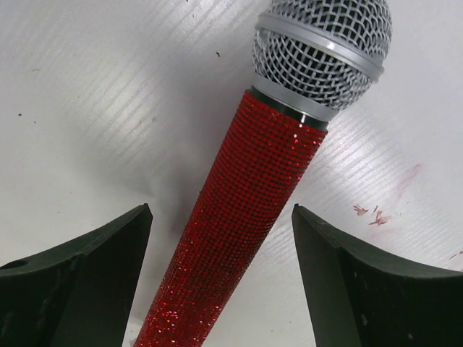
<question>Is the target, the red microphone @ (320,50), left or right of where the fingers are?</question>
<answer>The answer is right.</answer>
